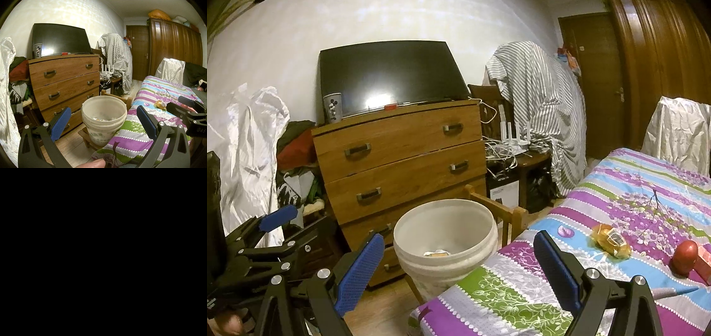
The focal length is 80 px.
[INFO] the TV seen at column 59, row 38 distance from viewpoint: 680 mm
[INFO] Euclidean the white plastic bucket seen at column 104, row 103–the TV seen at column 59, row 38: 836 mm
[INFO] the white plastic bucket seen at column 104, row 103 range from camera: 519 mm
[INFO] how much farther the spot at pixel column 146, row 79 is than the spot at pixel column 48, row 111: 536 mm
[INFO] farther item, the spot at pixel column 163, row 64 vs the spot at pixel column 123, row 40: the spot at pixel column 123, row 40
